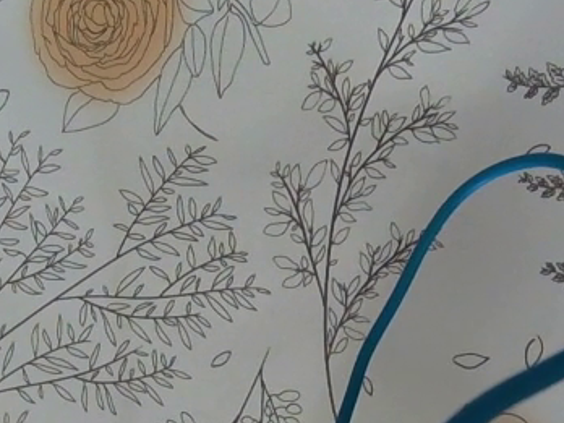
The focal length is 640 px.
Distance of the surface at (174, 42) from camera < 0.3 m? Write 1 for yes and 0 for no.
1
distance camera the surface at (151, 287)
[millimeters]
I'd say 147 mm.
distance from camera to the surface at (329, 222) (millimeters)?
133 mm, roughly.
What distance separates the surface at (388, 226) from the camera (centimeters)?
Roughly 12.9 cm.
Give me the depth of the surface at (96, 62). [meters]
Looks like 0.151 m.
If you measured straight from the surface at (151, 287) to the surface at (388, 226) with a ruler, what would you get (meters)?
It's about 0.057 m.
